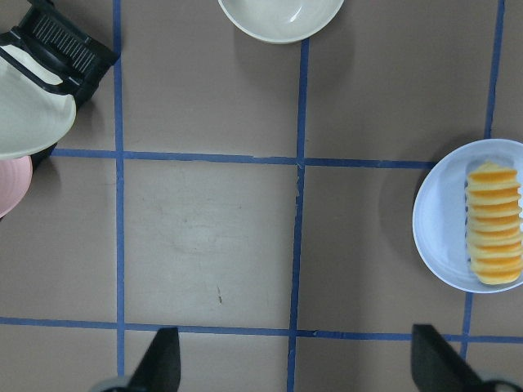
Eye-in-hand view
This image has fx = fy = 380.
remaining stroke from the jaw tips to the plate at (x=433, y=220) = 35 cm
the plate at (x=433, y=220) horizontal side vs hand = Right
